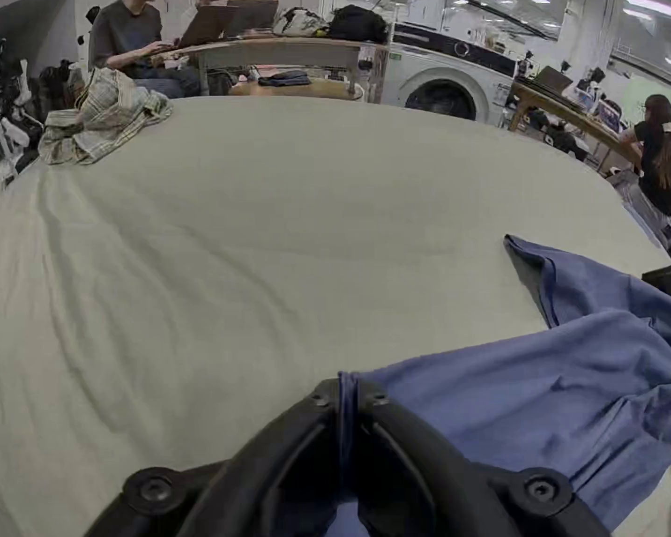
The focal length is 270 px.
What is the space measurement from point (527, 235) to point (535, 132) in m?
4.528

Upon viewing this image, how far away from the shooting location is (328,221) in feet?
0.893

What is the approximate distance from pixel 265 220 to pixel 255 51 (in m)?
1.075

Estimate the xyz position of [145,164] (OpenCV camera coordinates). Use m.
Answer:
(-0.303, -0.164, 0.335)

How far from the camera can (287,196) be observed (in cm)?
29.6

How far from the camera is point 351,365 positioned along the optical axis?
0.577 feet

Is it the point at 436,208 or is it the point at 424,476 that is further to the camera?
the point at 436,208

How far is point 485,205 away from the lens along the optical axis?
1.096 feet

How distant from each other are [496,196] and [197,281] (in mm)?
418

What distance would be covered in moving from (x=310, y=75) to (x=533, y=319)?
6.058ft

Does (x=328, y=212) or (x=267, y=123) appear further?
(x=267, y=123)

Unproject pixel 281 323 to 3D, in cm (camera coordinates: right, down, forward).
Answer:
(-4.0, 4.0, 19.2)

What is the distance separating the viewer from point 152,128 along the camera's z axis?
446mm

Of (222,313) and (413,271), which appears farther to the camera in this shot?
(413,271)

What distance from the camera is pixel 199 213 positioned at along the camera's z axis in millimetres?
264

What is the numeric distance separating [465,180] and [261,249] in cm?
33.2

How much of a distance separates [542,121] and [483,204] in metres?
4.813

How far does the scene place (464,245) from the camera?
270mm

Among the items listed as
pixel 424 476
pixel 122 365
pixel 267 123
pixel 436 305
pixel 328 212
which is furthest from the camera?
pixel 267 123

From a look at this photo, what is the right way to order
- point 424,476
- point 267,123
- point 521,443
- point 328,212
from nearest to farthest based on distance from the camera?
point 424,476 < point 521,443 < point 328,212 < point 267,123

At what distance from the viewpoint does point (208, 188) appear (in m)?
0.297

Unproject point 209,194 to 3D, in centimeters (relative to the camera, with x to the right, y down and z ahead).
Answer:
(-15.0, -8.7, 28.8)

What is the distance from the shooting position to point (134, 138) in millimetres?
407
